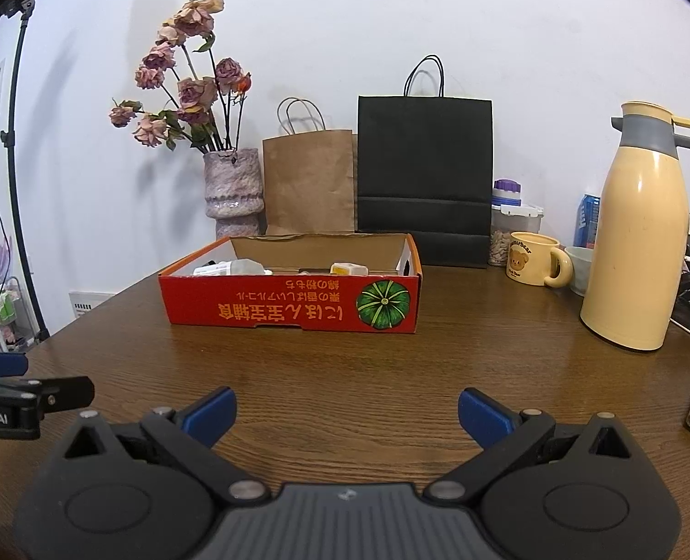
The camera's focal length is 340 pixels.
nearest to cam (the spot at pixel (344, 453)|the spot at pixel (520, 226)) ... the spot at pixel (344, 453)
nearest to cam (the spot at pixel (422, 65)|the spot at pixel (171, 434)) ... the spot at pixel (171, 434)
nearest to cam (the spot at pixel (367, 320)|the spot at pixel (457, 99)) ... the spot at pixel (367, 320)
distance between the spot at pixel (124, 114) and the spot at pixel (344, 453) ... 826 millimetres
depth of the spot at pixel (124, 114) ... 604 millimetres
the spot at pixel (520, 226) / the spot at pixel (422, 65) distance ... 400 millimetres
